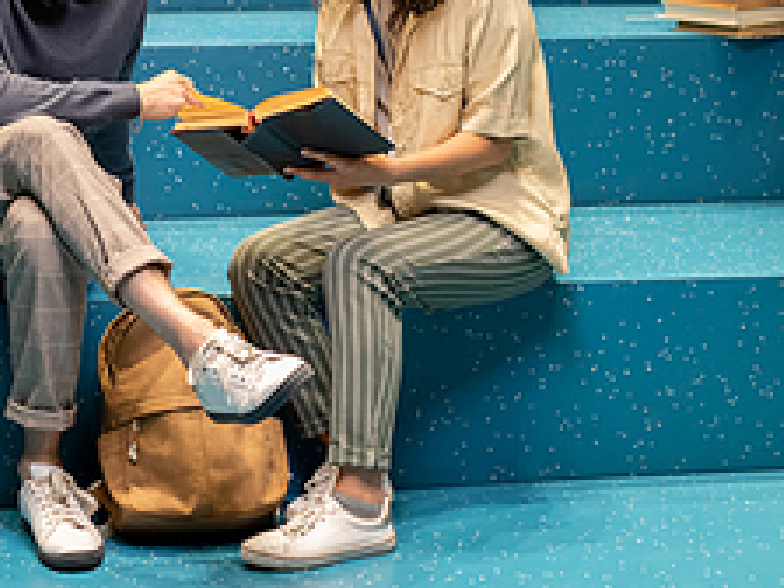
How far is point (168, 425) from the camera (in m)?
2.12
